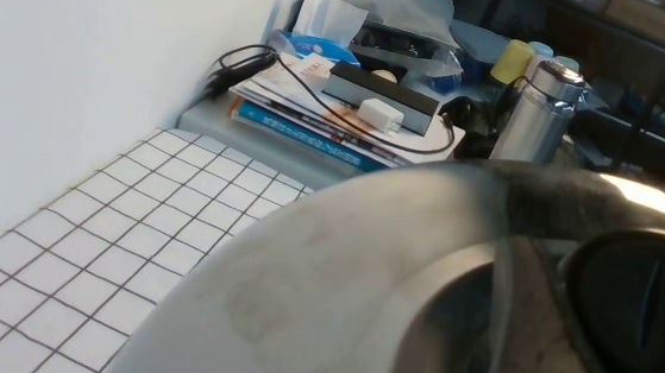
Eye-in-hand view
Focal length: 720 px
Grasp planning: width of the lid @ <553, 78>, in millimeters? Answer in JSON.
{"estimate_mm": 42}

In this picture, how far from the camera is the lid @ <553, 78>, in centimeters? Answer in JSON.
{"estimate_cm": 59.8}

